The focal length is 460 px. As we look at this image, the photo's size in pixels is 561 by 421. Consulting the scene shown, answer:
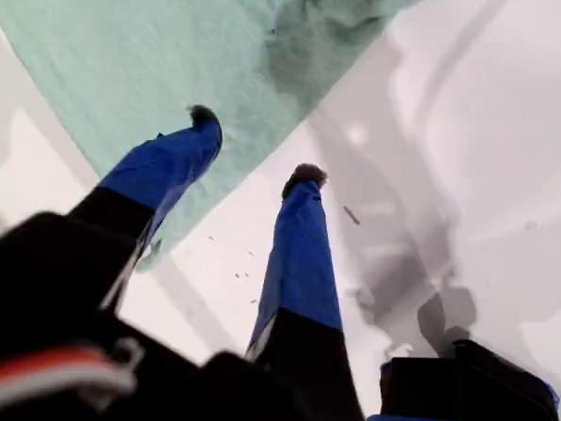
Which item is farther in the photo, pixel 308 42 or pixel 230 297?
pixel 230 297

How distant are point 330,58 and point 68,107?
0.655 feet

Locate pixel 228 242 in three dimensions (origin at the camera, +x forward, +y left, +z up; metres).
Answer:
(0.342, 0.038, -0.024)

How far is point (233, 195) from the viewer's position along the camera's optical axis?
1.058 feet

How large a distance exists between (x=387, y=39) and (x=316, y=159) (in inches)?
3.16

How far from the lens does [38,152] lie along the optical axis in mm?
380

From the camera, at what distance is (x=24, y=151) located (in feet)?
1.266

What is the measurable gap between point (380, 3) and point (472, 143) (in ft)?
0.286

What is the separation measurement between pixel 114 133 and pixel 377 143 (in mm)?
188

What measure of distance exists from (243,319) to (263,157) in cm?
14.6

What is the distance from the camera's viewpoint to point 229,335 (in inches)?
15.33

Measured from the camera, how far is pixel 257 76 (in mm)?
271

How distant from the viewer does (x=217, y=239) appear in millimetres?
345

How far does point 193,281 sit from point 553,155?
26.6 centimetres

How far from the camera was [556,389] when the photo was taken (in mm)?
296

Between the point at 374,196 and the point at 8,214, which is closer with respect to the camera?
the point at 374,196

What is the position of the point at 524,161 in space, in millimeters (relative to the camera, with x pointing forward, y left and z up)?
(241, -127, 26)

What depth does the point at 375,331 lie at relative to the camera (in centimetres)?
33.2

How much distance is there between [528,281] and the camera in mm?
271

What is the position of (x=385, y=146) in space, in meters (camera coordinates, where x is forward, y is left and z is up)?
(0.264, -0.061, 0.037)

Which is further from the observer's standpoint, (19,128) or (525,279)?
(19,128)
